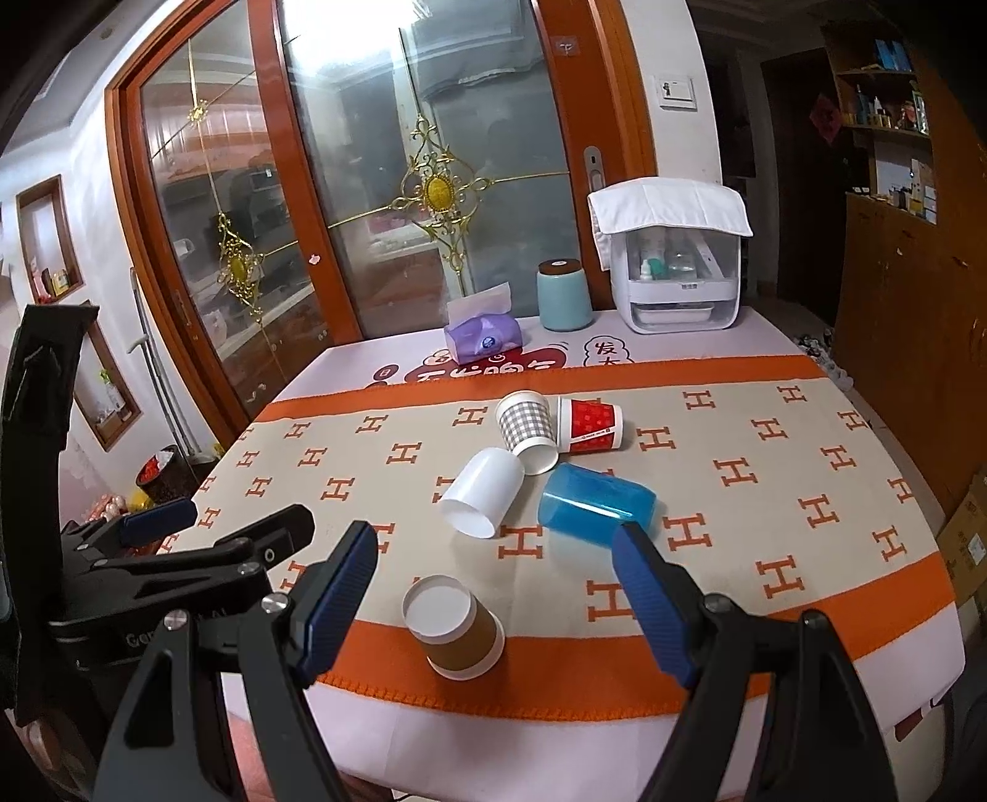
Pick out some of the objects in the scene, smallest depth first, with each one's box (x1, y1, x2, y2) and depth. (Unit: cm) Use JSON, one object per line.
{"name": "brown paper cup", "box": [402, 575, 505, 681], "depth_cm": 23.7}
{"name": "blue plastic cup", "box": [537, 463, 657, 547], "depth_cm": 33.8}
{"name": "white cup", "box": [437, 447, 525, 539], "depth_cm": 36.4}
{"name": "red paper cup", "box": [557, 397, 623, 453], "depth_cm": 42.9}
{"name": "checkered paper cup", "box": [495, 391, 559, 476], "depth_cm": 44.4}
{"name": "white towel", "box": [588, 176, 753, 270], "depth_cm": 53.6}
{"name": "white plastic storage box", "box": [588, 177, 752, 333], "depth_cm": 59.3}
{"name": "purple tissue pack", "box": [444, 313, 523, 365], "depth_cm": 70.4}
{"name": "light blue canister", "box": [537, 259, 593, 332], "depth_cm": 72.1}
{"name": "trash can", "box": [188, 452, 220, 489], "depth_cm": 130.8}

